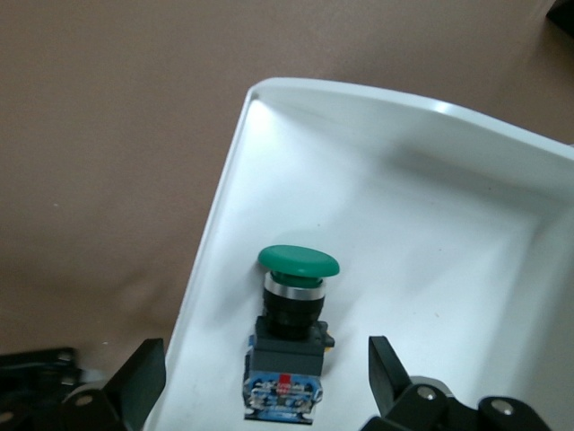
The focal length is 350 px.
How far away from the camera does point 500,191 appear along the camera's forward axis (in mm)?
191

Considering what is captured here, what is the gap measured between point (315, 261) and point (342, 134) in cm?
7.0

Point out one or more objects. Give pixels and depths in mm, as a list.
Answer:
- green-capped button [289, 337]: 161 mm

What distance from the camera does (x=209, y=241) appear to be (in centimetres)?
18.6

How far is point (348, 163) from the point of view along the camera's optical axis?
0.613 feet

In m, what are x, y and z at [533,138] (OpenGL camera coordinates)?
(0.096, 0.031, -0.135)

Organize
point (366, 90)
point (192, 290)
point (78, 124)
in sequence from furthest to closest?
point (78, 124)
point (192, 290)
point (366, 90)

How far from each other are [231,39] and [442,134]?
17.4 cm

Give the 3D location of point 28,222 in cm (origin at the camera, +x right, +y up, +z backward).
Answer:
(-18.9, -0.4, -24.9)

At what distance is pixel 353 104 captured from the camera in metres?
0.15

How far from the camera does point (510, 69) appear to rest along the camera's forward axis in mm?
268

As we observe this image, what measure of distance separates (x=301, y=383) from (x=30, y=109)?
0.26 metres

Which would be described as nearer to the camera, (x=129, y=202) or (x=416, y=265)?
(x=416, y=265)

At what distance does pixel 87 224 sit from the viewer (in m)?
0.25

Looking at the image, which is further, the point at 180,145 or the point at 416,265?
the point at 180,145

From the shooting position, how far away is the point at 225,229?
18.4 centimetres

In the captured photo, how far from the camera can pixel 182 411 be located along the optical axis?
0.630 feet

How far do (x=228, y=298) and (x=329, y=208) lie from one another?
0.241 ft
